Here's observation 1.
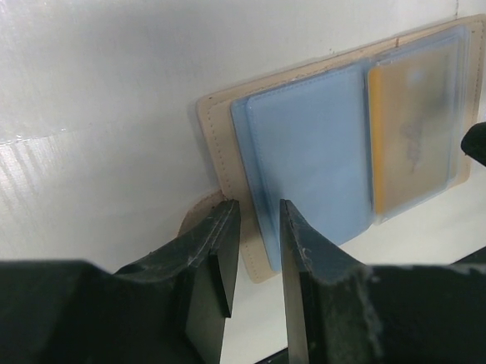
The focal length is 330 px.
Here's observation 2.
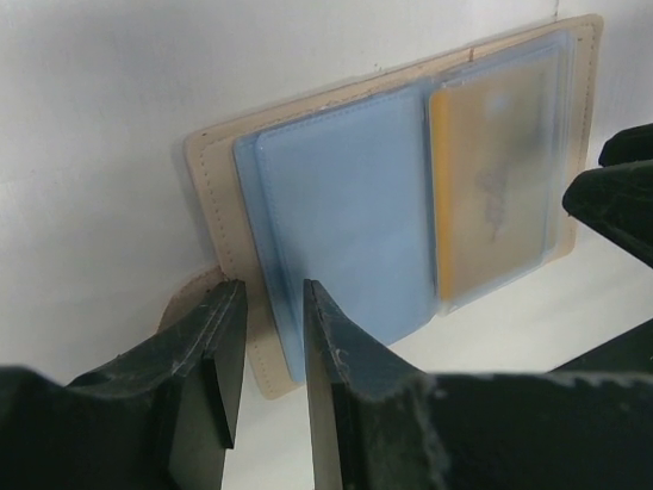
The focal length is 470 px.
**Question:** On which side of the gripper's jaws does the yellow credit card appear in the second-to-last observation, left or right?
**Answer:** right

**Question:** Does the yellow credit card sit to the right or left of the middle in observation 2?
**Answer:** right

